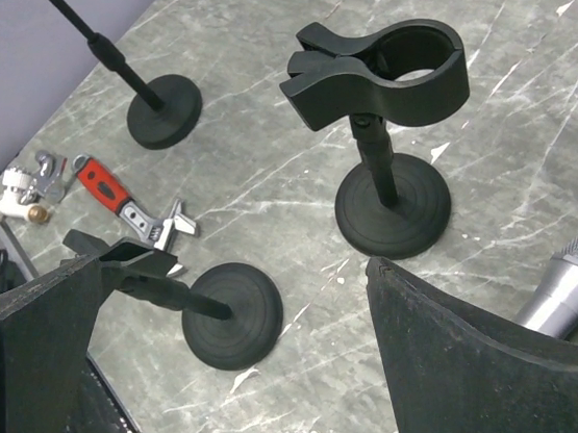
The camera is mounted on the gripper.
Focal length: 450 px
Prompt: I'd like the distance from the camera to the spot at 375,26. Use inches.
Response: 21.4 in

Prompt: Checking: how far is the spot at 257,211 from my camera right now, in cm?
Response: 50.6 cm

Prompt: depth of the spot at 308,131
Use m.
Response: 0.522 m

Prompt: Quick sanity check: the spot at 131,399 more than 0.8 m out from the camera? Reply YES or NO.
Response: NO

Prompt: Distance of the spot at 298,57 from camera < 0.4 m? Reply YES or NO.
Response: YES

